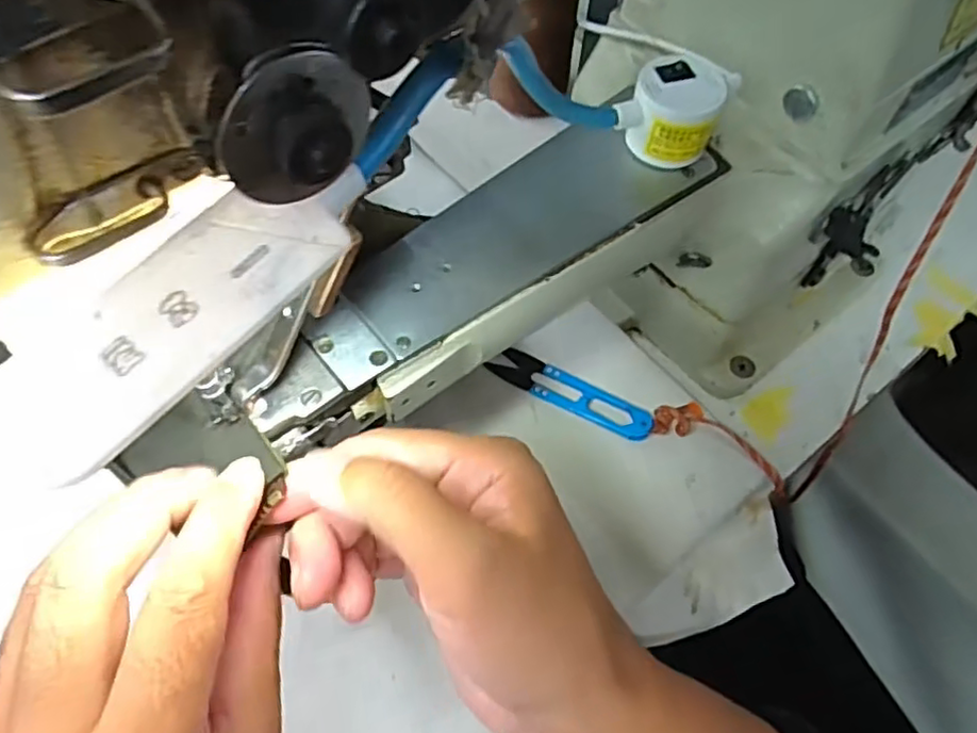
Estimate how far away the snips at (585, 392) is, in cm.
39.4
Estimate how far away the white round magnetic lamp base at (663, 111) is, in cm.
29.6
